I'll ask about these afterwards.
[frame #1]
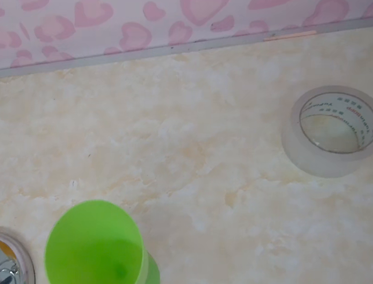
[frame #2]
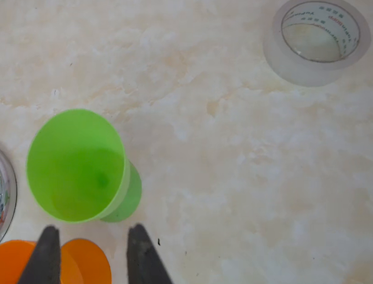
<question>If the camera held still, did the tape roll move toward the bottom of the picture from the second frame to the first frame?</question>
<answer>yes</answer>
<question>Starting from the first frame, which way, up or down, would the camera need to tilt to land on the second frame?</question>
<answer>down</answer>
